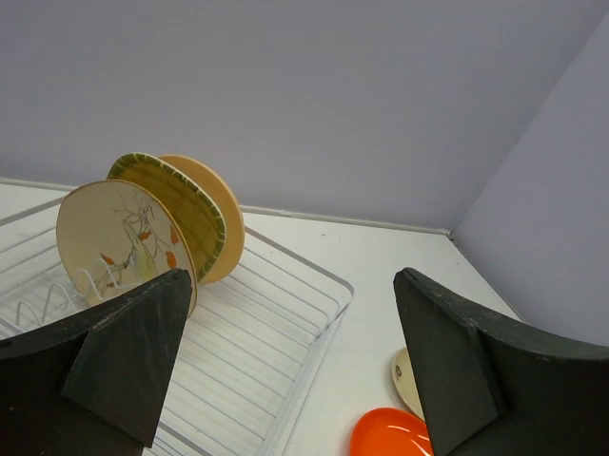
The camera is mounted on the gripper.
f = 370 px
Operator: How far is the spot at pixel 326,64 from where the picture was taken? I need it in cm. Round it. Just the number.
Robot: 69
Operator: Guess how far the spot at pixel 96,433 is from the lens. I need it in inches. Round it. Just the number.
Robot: 3
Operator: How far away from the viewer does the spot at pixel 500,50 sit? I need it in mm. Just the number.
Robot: 776
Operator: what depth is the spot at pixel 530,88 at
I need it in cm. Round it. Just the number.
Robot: 87
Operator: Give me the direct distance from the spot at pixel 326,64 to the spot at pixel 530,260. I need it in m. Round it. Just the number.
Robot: 0.68
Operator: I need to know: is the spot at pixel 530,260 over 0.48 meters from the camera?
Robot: yes
